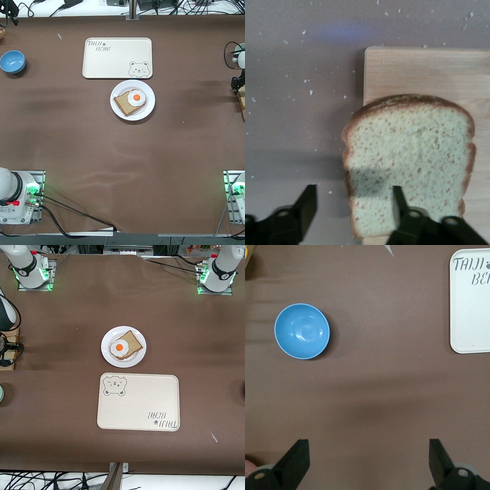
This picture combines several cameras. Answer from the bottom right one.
alignment move for the blue bowl near 301,331? [millimeters]
The offset is 203 millimetres left and 122 millimetres up.
What's the approach distance from the fingertips to the blue bowl near 301,331? [millimeters]
378 millimetres more.
